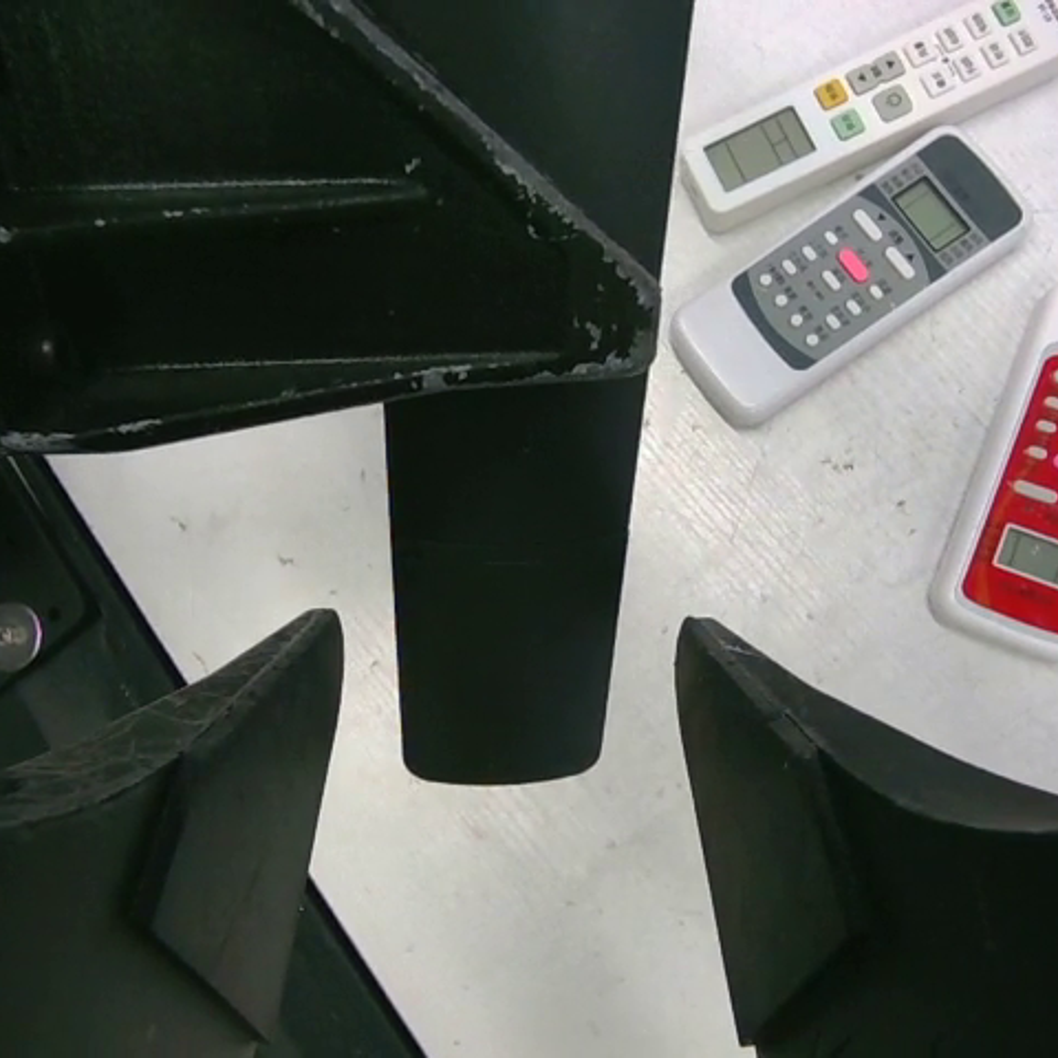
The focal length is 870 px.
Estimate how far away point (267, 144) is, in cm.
9.3
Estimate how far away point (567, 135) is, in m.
0.102
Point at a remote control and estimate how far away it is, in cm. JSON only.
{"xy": [907, 236], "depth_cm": 32.0}
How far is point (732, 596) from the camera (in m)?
0.332
